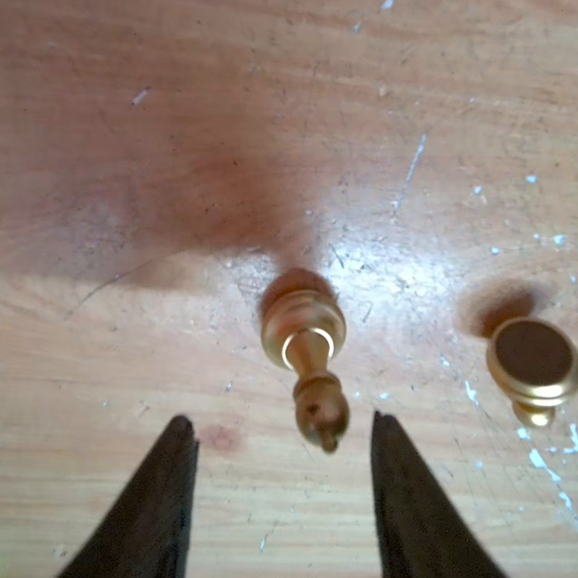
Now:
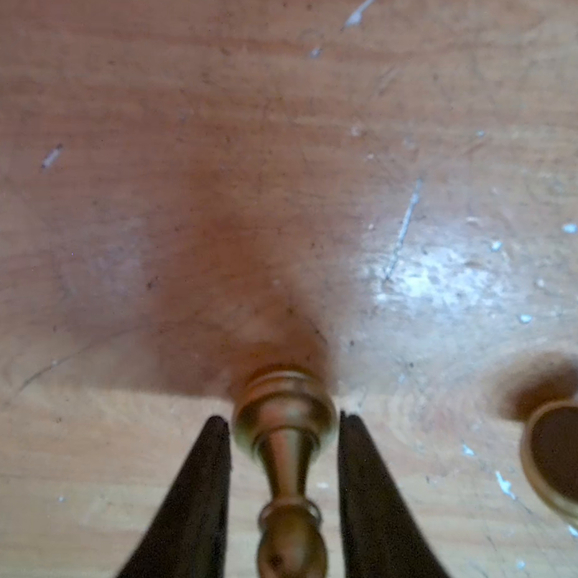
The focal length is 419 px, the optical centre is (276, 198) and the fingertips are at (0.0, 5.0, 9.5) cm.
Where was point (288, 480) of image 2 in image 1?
[315, 361]
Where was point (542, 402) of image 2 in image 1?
[504, 319]
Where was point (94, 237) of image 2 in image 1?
[166, 166]
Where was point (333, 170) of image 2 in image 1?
[361, 122]
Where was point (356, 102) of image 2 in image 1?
[383, 69]
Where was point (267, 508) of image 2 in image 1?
[301, 381]
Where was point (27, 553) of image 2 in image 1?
[67, 457]
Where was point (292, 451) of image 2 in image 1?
[319, 345]
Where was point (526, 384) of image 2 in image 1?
[492, 306]
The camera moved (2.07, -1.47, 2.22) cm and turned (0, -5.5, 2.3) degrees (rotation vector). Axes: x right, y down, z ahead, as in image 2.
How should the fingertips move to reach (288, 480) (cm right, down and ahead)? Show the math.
Same point in image 1: (315, 361)
Lens distortion: small
With the camera's turn undone = (315, 361) rotated by (0, 5.5, -2.3) degrees = (363, 361)
Disparity in y = 361 − 480 = -119 px
Pixels from centre = 361 − 198 = 163 px
Depth = (focal length × move down − pixels from centre × move ahead) ÷ disparity = (419 × (-1.47) − 163 × 2.22) ÷ (-119) = (-615.93 − 361.86) ÷ (-119) = -977.79 ÷ (-119) = 8.2 cm
Right of the camera ≈ 0.2 cm
Down from the camera ≈ 5.2 cm
Offset = (right, down, depth) − fingertips = (0.2, 5.2, 8.2) − (0.0, 5.0, 9.5) = (0.2, 0.2, -1.3) cm
Between the fingers? yes
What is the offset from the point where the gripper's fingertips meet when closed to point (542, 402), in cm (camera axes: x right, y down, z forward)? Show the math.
Same point in image 1: (504, 319)
Lens distortion: small
With the camera's turn undone = (504, 319) rotated by (0, 5.5, -2.3) degrees = (564, 316)
Disparity in y = 316 − 402 = -86 px
Pixels from centre = 316 − 198 = 118 px
Depth = (focal length × move down − pixels from centre × move ahead) ÷ disparity = (419 × (-1.47) − 118 × 2.22) ÷ (-86) = (-615.93 − 261.96) ÷ (-86) = -877.89 ÷ (-86) = 10.2 cm
Right of the camera ≈ 6.5 cm
Down from the camera ≈ 4.7 cm
Offset = (right, down, depth) − fingertips = (6.5, 4.7, 10.2) − (0.0, 5.0, 9.5) = (6.5, -0.3, 0.7) cm
Between the fingers? no
